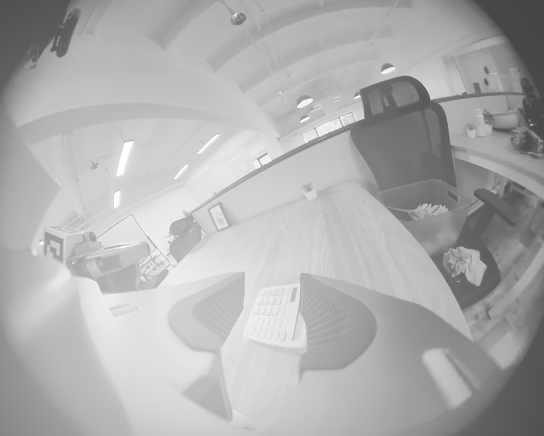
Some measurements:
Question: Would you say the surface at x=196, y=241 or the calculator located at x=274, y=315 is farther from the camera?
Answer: The surface at x=196, y=241.

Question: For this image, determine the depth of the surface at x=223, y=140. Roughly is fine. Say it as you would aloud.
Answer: Four hundred eighty-six centimetres.

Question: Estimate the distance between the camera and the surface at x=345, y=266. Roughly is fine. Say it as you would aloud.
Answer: Twenty-five centimetres.

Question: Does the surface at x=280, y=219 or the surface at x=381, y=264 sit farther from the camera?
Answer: The surface at x=280, y=219.

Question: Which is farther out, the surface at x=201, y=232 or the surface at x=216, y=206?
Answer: The surface at x=201, y=232.

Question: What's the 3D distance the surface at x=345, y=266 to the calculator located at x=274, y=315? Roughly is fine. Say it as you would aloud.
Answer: Eighteen centimetres.

